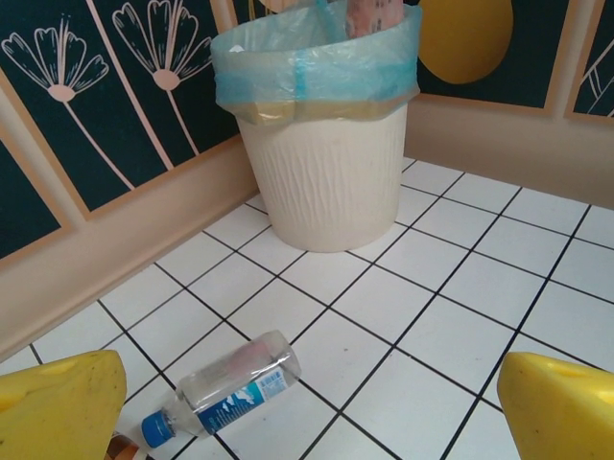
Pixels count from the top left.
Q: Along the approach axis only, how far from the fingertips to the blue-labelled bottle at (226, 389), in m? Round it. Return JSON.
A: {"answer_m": 0.19}
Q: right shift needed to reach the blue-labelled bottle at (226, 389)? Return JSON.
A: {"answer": false}
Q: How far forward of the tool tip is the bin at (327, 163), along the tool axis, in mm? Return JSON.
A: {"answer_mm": 397}
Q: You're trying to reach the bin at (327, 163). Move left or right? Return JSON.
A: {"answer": "right"}
